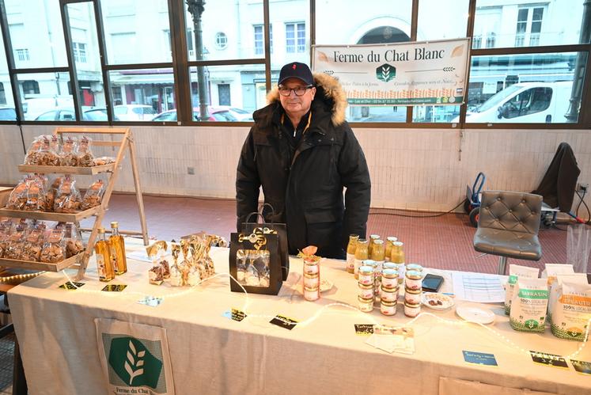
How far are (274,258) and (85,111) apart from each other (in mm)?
6147

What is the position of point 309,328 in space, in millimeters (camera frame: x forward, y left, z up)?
(1347, -50, -460)

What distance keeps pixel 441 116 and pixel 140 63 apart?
14.6ft

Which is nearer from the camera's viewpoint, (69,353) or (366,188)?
(69,353)

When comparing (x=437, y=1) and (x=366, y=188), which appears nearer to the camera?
(x=366, y=188)

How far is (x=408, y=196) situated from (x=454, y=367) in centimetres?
418

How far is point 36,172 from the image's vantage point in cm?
184

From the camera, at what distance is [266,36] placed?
524cm

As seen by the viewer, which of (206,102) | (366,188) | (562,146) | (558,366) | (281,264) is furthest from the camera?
(206,102)

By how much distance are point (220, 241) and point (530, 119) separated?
14.2ft

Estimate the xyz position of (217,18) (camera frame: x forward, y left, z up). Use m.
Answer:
(5.54, 1.12, 2.57)

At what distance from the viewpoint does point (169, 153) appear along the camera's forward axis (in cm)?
603

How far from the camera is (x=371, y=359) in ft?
4.04

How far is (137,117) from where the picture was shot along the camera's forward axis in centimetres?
615

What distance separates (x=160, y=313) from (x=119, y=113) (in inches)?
218

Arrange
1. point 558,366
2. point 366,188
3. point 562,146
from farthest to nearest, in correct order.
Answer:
point 562,146
point 366,188
point 558,366

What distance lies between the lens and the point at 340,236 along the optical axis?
2084mm

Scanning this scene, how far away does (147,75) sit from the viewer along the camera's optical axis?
5906 millimetres

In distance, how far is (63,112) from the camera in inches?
258

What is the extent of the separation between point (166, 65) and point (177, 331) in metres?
5.14

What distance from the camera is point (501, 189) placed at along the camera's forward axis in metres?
4.85

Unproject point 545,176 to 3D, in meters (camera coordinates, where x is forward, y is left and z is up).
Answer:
(4.48, -2.91, 0.25)
